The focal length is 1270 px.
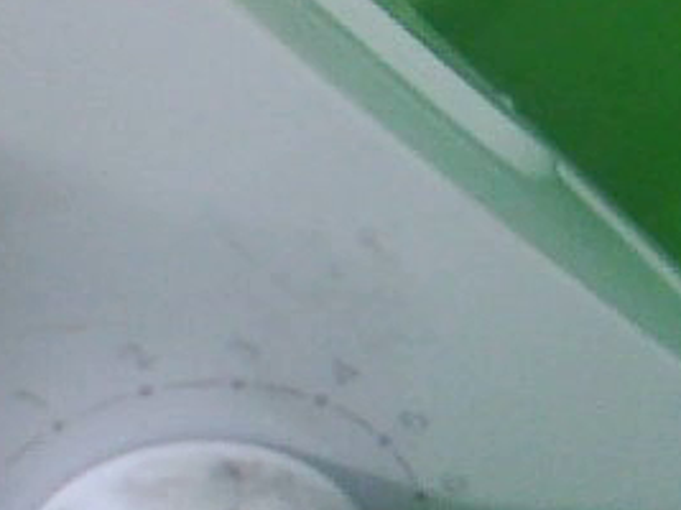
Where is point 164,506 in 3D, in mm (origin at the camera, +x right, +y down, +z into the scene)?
(-14, 21, 103)

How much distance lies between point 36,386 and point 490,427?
41mm

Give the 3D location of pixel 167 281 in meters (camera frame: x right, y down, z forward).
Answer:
(-0.014, 0.002, 0.102)

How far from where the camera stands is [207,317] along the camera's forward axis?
0.104 meters

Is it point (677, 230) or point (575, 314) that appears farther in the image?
point (677, 230)

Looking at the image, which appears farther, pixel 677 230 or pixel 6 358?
pixel 677 230

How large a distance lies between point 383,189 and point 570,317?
2.2cm

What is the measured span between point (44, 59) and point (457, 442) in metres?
0.051

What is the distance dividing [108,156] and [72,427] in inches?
0.99

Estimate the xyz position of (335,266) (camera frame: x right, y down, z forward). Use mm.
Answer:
(0, 1, 104)

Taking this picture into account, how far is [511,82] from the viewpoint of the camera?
0.359 metres

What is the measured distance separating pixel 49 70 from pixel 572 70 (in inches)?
10.39

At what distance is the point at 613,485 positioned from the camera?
12.4 centimetres

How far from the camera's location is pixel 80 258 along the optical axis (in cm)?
10.0

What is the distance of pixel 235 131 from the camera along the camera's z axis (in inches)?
3.86

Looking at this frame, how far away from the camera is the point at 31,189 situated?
0.096m

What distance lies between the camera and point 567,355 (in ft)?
0.376

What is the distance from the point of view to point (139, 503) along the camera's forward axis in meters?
0.104

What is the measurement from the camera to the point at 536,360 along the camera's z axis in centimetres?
11.4
